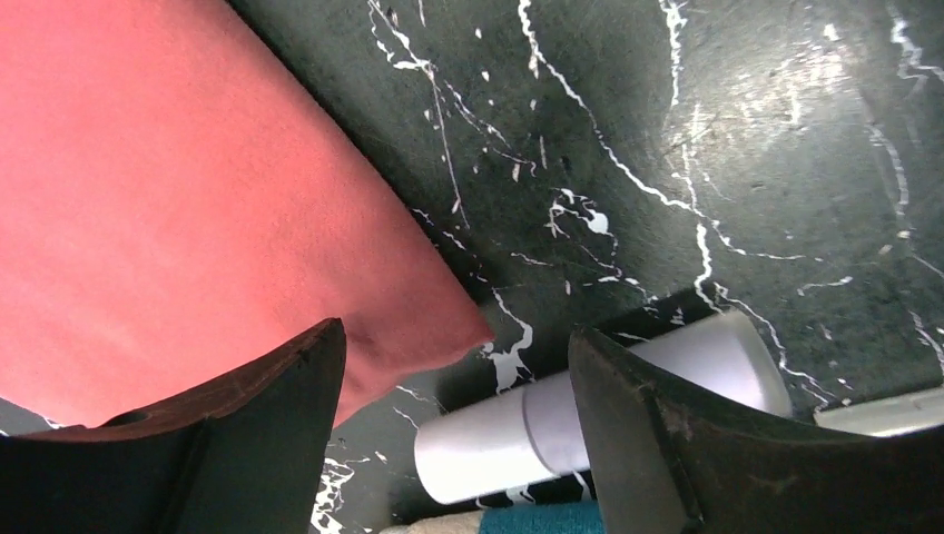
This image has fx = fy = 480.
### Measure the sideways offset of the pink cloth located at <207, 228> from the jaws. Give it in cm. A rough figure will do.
Maybe 8cm to the left.

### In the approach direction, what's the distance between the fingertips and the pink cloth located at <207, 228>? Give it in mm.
22mm along the approach axis.

